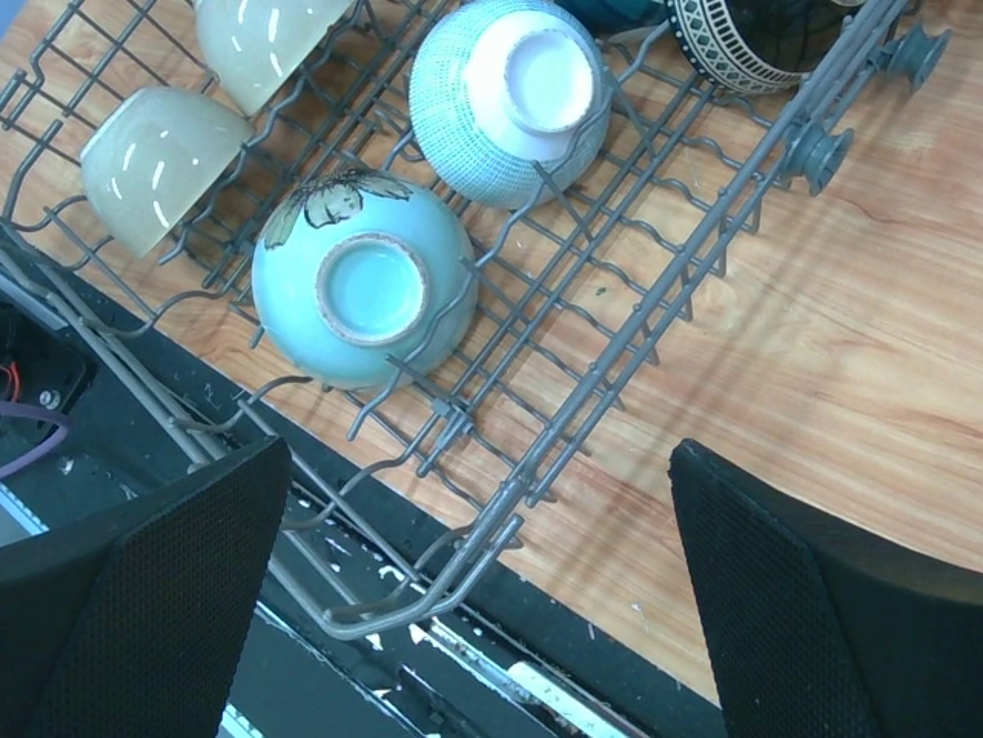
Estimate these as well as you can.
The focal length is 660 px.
The real-world width of the celadon bowl at column 363, row 242 is close to 4.4 in.
Measured across, the white bowl at column 168, row 139 comes to 3.8 in.
Looking through the camera, the blue-and-white bowl at column 512, row 93 is about 12.2 in away.
Of the white bowl at column 168, row 139 and the dish rack, the more remote from the camera is the white bowl.
Seen from the camera, the celadon bowl at column 363, row 242 lies at a depth of 11.8 in.
